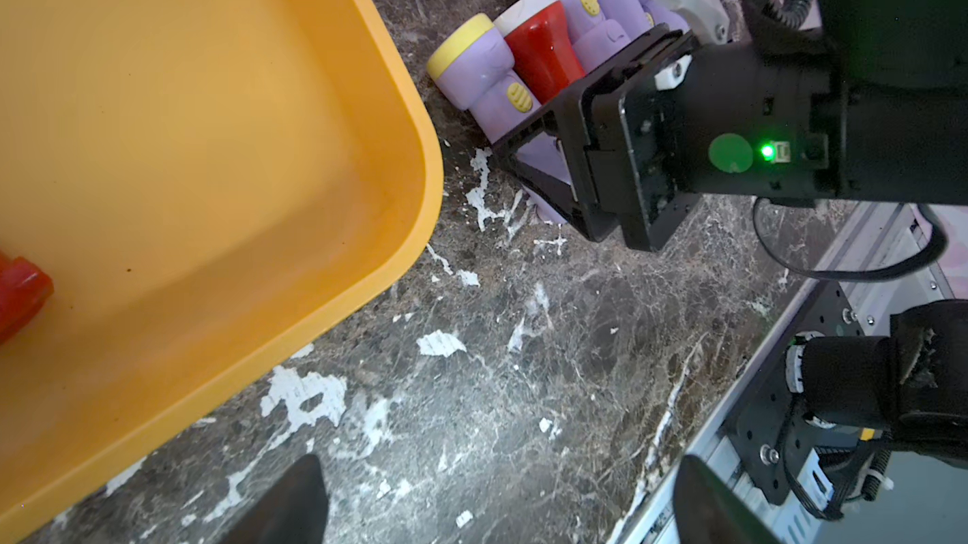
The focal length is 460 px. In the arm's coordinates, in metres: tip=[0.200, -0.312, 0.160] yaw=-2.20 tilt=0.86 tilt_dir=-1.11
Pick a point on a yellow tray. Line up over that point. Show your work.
Yellow tray: pixel (137, 84)
Where the gripper would land: (353, 407)
Gap right in the picture ≈ -0.105 m
Gap up in the picture ≈ 0.130 m
Picture right, in the arm's axes = (cos(yaw), sin(yaw)) = (cos(-2.20), sin(-2.20)) = (-0.589, -0.808)
Picture up, in the arm's axes = (-sin(yaw), cos(yaw)) = (0.808, -0.589)
Move = gap right × picture right + gap up × picture up = -0.105 × (-0.589, -0.808) + 0.130 × (0.808, -0.589) = (0.167, 0.008) m
Target = tip + move = (0.200, -0.312) + (0.167, 0.008) = (0.367, -0.304) m
Length of the move = √(0.167² + 0.008²) = 0.167 m
Already lined up (within 0.02 m)? 0.167 ≥ 0.02, so no
